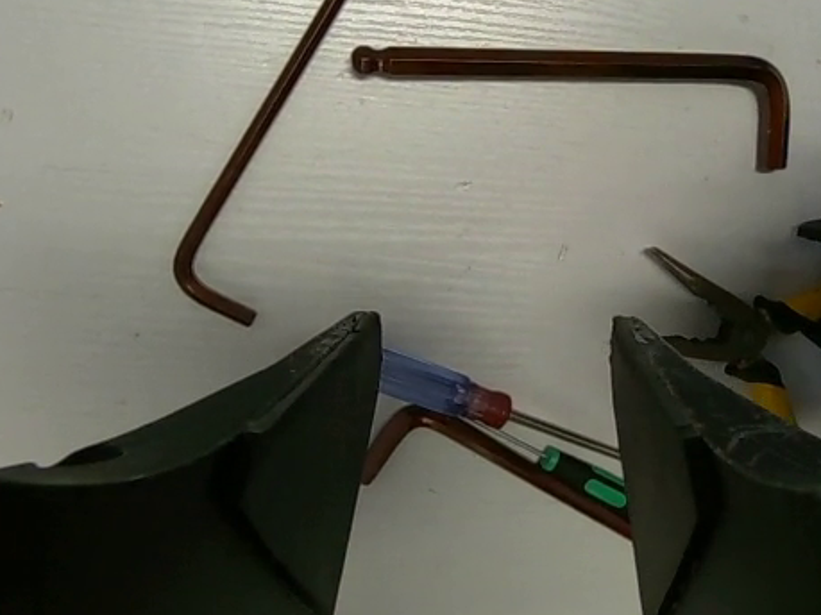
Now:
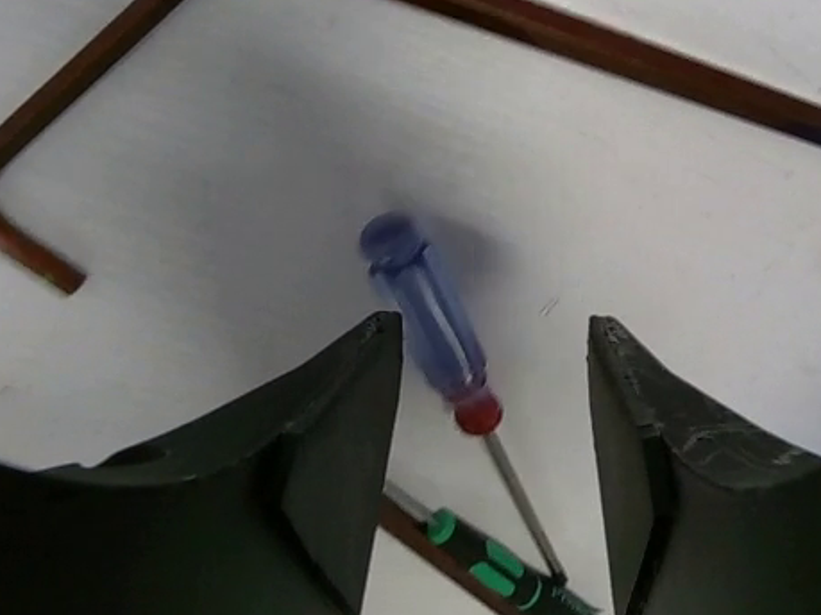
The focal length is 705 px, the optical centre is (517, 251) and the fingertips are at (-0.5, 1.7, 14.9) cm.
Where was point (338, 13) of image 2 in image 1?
[364, 95]
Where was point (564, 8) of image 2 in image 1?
[496, 47]
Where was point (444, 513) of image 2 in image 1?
[549, 449]
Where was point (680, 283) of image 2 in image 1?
[645, 207]
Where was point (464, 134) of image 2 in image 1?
[463, 146]
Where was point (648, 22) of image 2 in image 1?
[550, 41]
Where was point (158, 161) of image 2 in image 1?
[284, 222]
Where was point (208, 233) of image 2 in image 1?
[324, 262]
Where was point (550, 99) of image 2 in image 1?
[508, 107]
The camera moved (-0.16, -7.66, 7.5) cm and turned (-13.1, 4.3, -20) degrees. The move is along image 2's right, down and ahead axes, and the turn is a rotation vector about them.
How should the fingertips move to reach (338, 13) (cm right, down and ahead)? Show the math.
In image 1: (364, 95)
Lens distortion: small
Without the rotation = (364, 95) rotated by (13.1, -4.3, 20) degrees = (392, -147)
Shift in y = -147 − 13 = -160 px
Pixels from centre = -147 − 251 = -398 px
Depth = (focal length × move down − pixels from centre × move ahead) / shift = (705 × (-7.66) − (-398) × 7.5) / (-160) = (-5400.3 − (-2985)) / (-160) = -2415.3 / (-160) = 15.1 cm
Right of the camera = (x − centre x) × depth / focal length = (338 − 517) × 15.1 / 705 = -3.8 cm
Down from the camera = (y − centre y) × depth / focal length = (13 − 251) × 15.1 / 705 = -5.1 cm
Offset = (right, down, depth) − fingertips = (-3.8, -5.1, 15.1) − (-0.5, 1.7, 14.9) = (-3.3, -6.8, 0.2) cm
Would the fingertips close on that exact spot? no
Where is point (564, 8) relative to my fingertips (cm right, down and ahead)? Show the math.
In image 1: (496, 47)
Lens distortion: small
Without the rotation = (496, 47) rotated by (13.1, -4.3, 20) degrees = (547, -144)
Shift in y = -144 − 8 = -152 px
Pixels from centre = -144 − 251 = -395 px
Depth = (focal length × move down − pixels from centre × move ahead) / shift = (705 × (-7.66) − (-395) × 7.5) / (-152) = (-5400.3 − (-2962.5)) / (-152) = -2437.8 / (-152) = 16.0 cm
Right of the camera = (x − centre x) × depth / focal length = (564 − 517) × 16.0 / 705 = 1.1 cm
Down from the camera = (y − centre y) × depth / focal length = (8 − 251) × 16.0 / 705 = -5.5 cm
Offset = (right, down, depth) − fingertips = (1.1, -5.5, 16.0) − (-0.5, 1.7, 14.9) = (1.6, -7.2, 1.1) cm
Would the fingertips close on that exact spot? no
